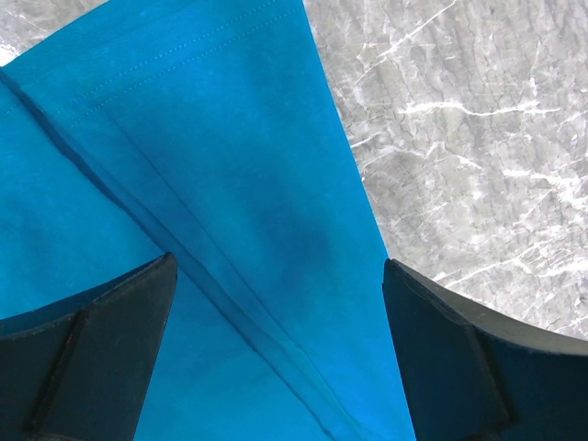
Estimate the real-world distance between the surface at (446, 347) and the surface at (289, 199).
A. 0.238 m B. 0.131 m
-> B. 0.131 m
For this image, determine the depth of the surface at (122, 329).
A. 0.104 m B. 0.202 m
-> A. 0.104 m
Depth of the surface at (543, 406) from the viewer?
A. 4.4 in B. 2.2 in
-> B. 2.2 in
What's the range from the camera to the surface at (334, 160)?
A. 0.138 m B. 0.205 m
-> B. 0.205 m
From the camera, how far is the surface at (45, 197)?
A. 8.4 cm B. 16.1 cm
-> B. 16.1 cm
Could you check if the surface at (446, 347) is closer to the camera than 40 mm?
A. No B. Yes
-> A. No
